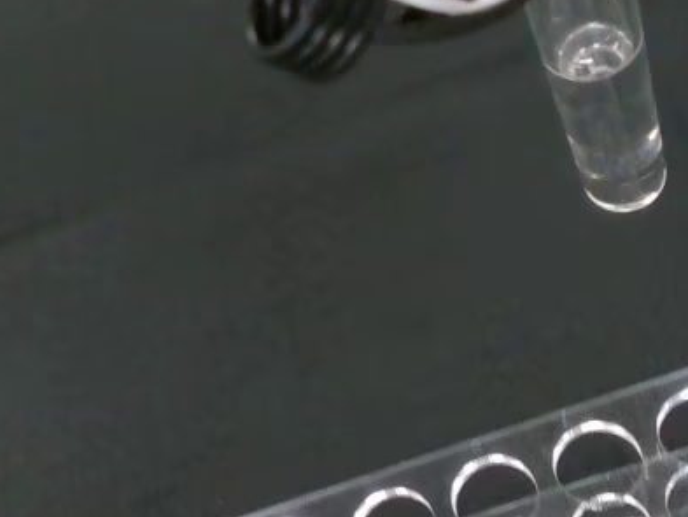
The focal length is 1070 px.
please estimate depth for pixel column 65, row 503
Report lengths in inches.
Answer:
14.2
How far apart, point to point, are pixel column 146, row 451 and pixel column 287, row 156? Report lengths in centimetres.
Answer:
13.7
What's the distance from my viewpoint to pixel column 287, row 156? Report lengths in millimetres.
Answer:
438
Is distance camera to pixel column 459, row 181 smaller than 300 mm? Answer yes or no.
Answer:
no
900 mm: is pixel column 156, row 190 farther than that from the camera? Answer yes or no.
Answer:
no
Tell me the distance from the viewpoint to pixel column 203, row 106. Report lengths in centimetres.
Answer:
47.4
